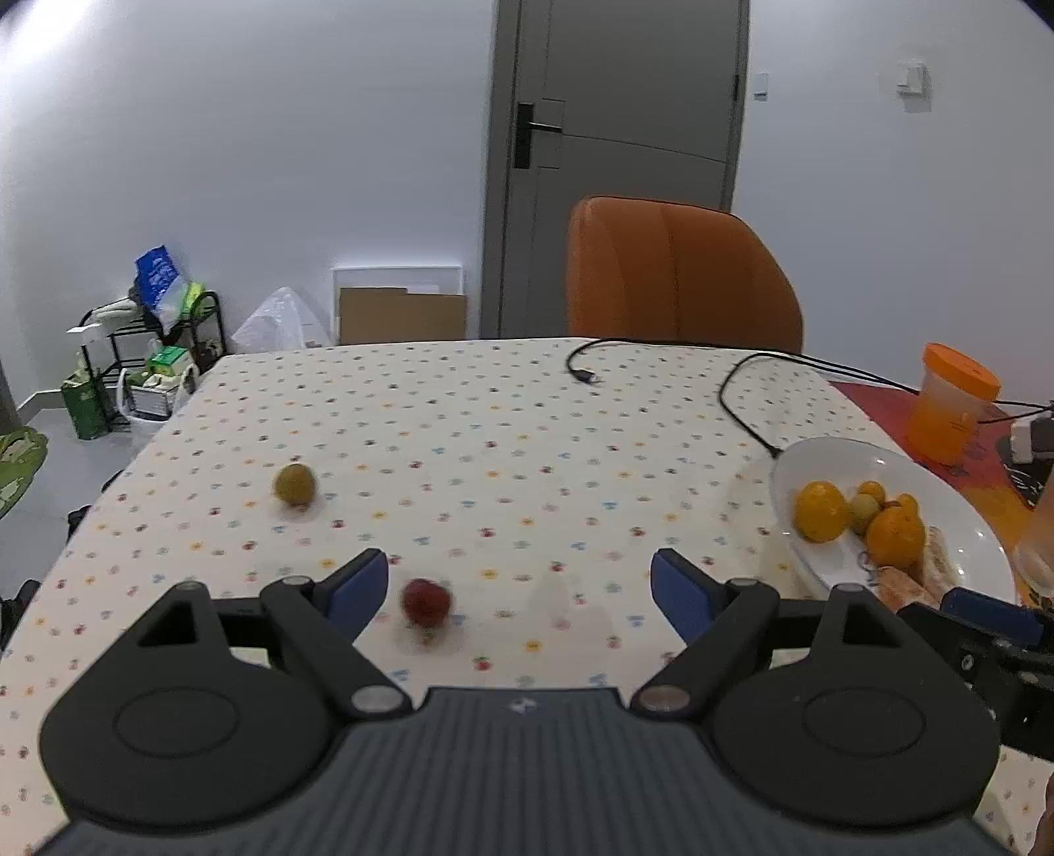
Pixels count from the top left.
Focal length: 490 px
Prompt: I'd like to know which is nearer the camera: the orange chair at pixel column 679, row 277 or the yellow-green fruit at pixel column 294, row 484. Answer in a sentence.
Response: Depth-wise, of the orange chair at pixel column 679, row 277 and the yellow-green fruit at pixel column 294, row 484, the nearer is the yellow-green fruit.

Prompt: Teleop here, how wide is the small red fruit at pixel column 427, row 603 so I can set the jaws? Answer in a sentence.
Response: The small red fruit at pixel column 427, row 603 measures 2.5 centimeters across.

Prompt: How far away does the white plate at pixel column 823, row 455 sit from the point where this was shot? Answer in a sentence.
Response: In camera coordinates, the white plate at pixel column 823, row 455 has a depth of 31.5 centimeters.

